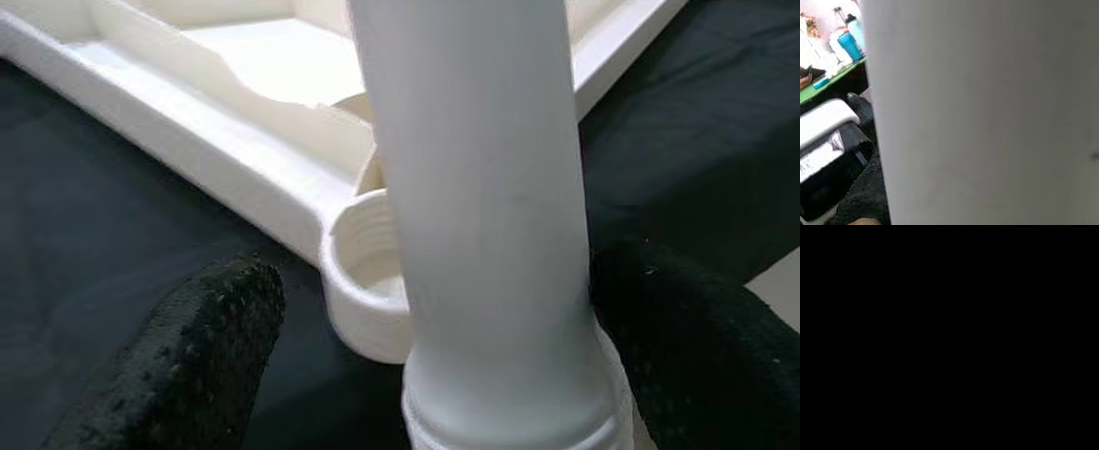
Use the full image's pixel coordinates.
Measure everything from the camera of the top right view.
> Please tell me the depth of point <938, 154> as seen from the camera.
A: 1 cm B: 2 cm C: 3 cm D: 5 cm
D
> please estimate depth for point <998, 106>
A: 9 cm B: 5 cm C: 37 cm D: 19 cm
B
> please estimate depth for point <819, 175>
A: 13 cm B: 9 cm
A
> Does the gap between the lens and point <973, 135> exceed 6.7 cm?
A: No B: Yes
A
